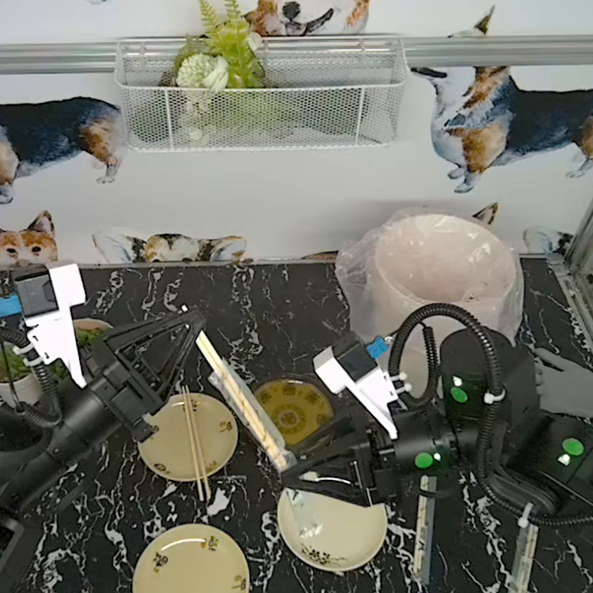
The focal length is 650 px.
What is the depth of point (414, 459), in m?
0.56
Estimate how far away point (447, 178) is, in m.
1.16
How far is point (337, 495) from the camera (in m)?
0.58
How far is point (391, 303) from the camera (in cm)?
87.4
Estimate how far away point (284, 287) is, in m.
1.22
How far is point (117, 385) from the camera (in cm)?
47.0
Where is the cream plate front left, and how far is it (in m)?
(189, 577), 0.857 m
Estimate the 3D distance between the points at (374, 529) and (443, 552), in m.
0.10
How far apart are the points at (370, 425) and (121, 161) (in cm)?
74.3
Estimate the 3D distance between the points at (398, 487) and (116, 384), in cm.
25.3
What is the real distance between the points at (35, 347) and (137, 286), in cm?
74.2
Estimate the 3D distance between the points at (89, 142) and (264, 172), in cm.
30.4
